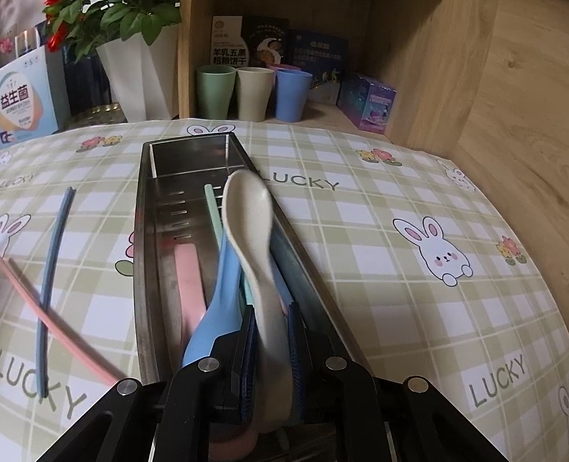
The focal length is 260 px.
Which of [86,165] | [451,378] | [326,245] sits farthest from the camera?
[86,165]

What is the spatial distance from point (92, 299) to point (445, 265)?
11.87 inches

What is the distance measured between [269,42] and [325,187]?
434 millimetres

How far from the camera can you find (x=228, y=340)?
8.8 cm

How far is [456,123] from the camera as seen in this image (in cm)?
42.6

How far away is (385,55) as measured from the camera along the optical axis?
1.623 feet

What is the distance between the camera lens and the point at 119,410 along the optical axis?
1.89 inches

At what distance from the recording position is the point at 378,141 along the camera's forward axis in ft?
1.46

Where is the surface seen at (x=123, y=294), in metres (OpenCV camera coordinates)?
(-0.108, 0.042, 0.150)

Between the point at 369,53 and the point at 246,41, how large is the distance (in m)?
0.33

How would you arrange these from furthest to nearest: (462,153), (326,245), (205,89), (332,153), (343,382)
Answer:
(462,153) > (205,89) > (332,153) > (326,245) > (343,382)

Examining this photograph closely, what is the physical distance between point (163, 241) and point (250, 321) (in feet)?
0.41

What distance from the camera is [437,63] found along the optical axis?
1.143 ft

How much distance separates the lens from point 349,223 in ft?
0.80

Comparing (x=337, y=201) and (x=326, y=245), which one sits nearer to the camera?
(x=326, y=245)

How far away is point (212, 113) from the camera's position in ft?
1.42

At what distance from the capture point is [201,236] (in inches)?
7.93

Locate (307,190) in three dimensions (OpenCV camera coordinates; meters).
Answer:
(0.025, -0.043, 0.273)

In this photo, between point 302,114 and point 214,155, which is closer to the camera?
point 214,155

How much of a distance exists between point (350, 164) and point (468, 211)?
0.629ft

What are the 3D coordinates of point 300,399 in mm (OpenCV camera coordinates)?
(5, 48, 65)

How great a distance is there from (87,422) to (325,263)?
18.1cm

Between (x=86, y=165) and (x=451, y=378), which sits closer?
(x=451, y=378)
